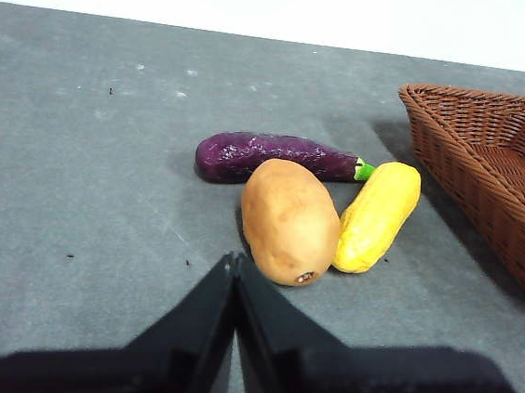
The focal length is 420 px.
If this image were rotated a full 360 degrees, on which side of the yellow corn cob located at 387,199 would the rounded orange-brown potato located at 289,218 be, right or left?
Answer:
left
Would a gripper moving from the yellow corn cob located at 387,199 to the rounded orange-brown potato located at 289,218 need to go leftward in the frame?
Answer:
yes
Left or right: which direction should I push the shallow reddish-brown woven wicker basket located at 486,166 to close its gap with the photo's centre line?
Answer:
left
